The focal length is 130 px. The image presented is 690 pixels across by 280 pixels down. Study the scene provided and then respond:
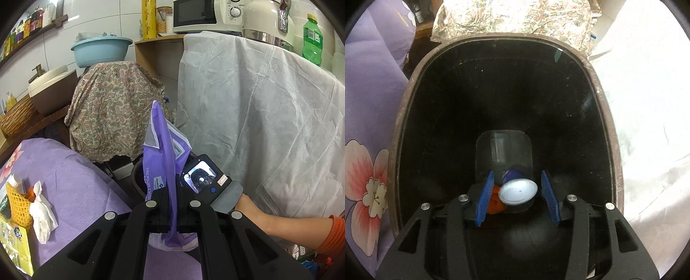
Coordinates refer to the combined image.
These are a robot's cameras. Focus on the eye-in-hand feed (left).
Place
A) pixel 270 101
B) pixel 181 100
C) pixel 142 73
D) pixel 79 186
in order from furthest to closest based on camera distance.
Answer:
pixel 142 73, pixel 181 100, pixel 270 101, pixel 79 186

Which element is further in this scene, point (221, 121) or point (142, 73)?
point (142, 73)

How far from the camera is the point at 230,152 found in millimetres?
425

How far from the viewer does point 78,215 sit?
127 mm

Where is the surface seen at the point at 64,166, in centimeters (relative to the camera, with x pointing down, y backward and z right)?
(3.8, -17.4, -19.3)

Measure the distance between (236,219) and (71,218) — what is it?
197mm

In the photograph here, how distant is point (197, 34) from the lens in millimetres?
343

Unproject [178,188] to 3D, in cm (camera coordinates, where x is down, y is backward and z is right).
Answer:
(3.3, -9.6, 0.4)

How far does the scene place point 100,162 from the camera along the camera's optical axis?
66.6cm

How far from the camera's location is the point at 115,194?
18.3 centimetres

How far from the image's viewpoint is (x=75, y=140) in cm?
54.2

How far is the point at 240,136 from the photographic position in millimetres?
375

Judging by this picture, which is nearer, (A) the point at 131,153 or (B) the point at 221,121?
(B) the point at 221,121

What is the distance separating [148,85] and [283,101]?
0.60m

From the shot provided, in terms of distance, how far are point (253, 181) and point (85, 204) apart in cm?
43.3

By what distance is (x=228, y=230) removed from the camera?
0.06m

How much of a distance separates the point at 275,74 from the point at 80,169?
440mm
